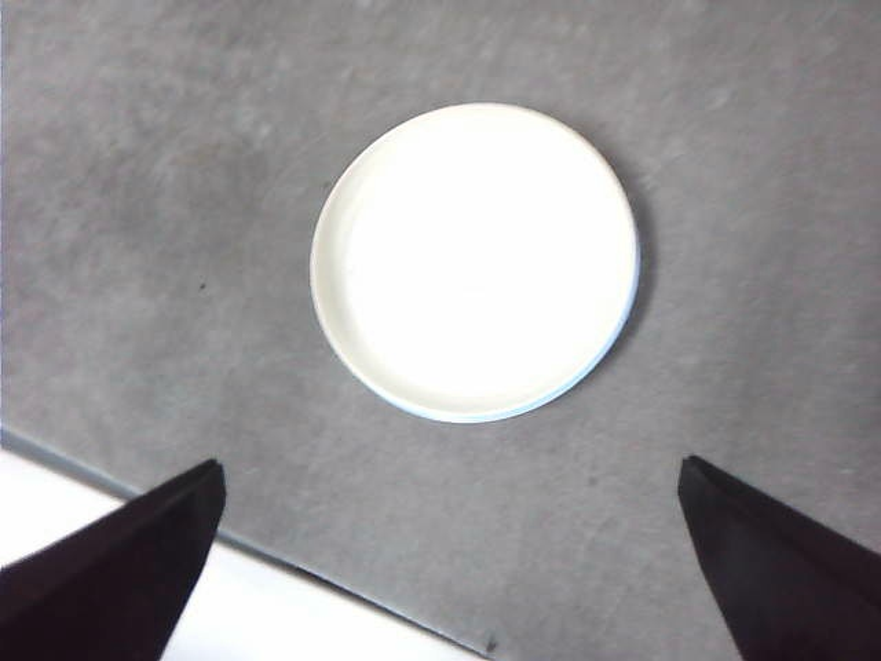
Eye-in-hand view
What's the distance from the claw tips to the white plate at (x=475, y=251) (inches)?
11.9 in
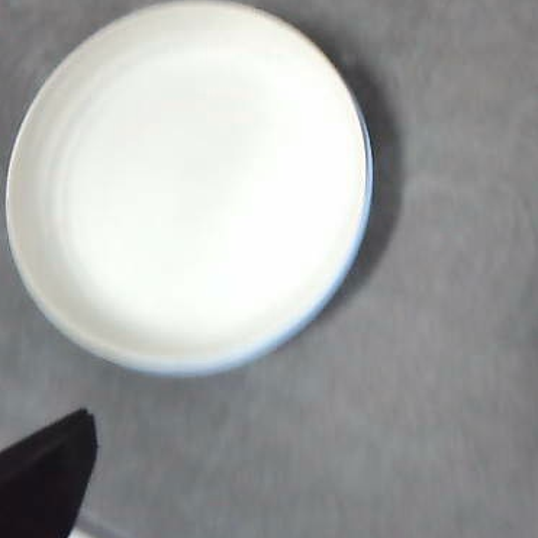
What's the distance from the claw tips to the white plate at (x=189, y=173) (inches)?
11.0 in
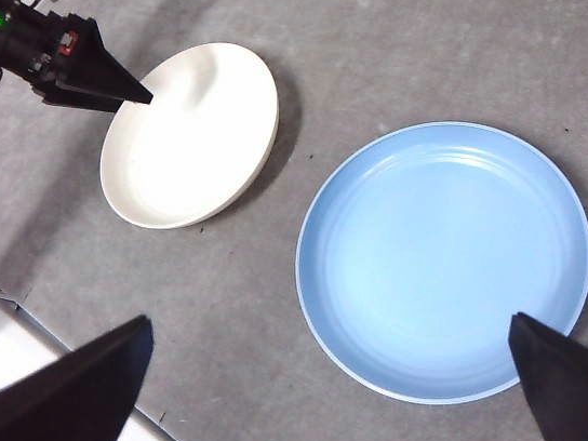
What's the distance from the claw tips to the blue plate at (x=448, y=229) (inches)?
9.8 in
